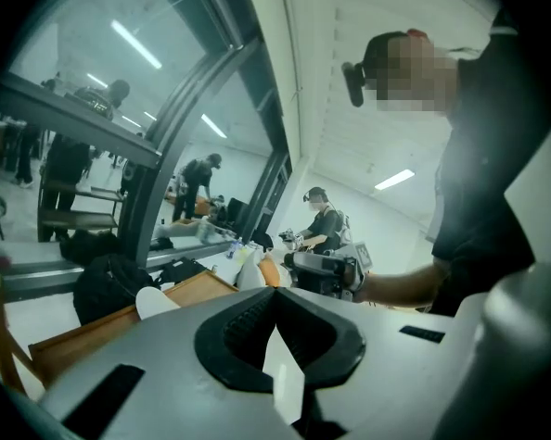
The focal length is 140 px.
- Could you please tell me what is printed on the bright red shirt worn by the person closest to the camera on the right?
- The shirt on the closest person at the right is actually dark, not bright red.
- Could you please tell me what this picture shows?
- It shows a wide-angle view past a gripper with black jaws, looking into a bright indoor room where people in dark clothing are working with equipment beside large windows.
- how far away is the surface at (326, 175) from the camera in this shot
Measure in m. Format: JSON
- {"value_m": 3.90}
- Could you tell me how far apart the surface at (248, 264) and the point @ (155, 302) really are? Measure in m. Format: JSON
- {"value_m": 1.21}
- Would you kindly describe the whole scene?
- A gripper with a pale body and dark jaws fills the bottom of a wide-angle view of a white room lit by strip lights. On the right, a person in dark clothing with a device worn on the head reaches forward, and another person stands further back holding equipment. On the left, dark-framed glass panes show more people, with a black bag and other items below them.
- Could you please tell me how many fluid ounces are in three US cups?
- Three US cups equal 24 US fluid ounces.
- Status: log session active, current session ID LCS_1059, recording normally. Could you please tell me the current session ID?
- The current session ID is LCS_1059.
